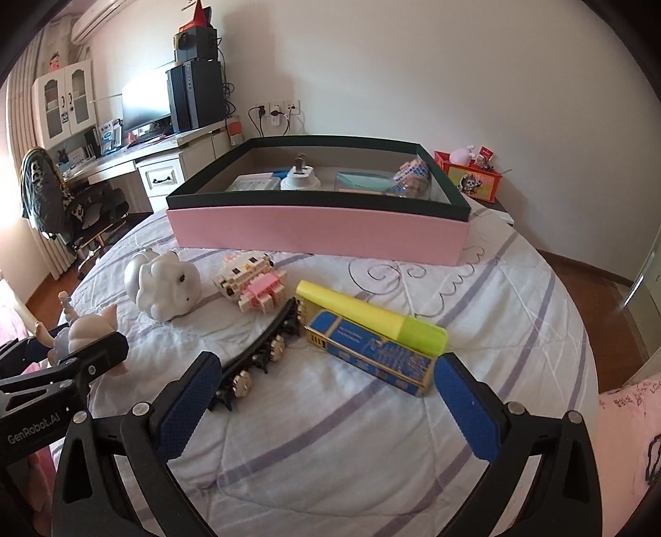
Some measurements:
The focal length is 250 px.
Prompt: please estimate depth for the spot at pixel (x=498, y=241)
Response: Around 0.239 meters.

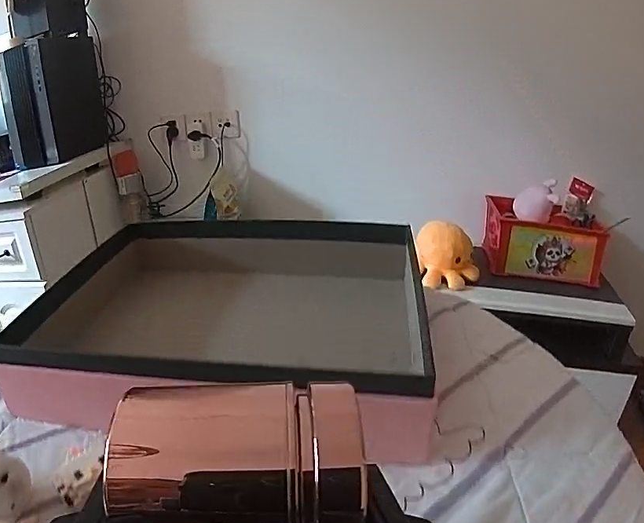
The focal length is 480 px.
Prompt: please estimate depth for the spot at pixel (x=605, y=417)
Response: Around 0.283 meters.

